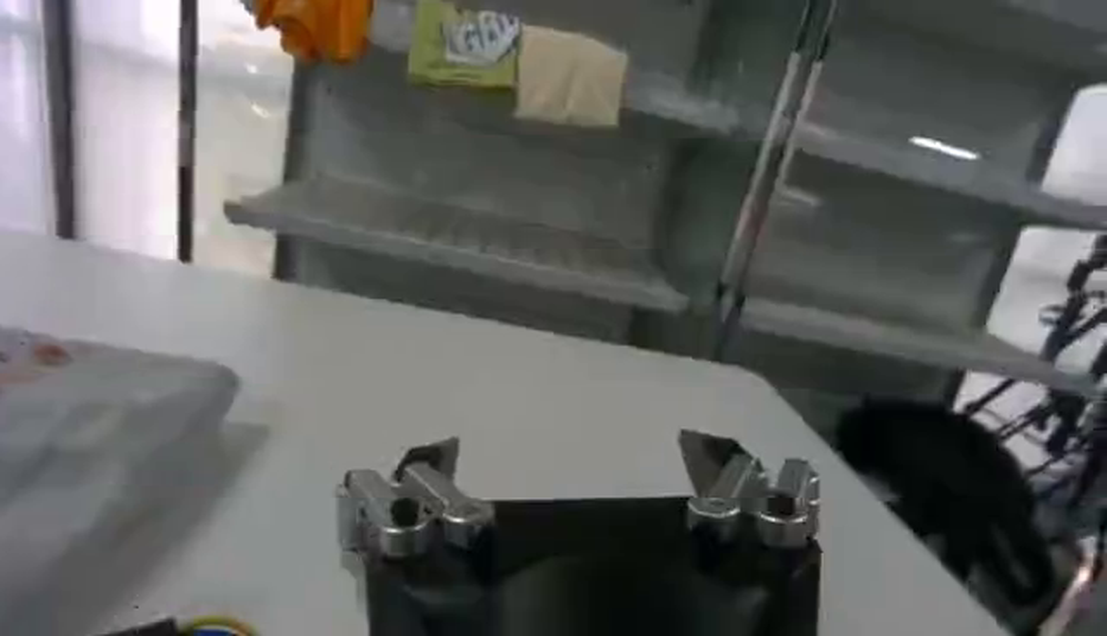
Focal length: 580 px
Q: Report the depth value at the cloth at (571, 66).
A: The cloth at (571, 66) sits about 39.6 inches away.
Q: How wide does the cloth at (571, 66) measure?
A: My estimate is 7.1 inches.
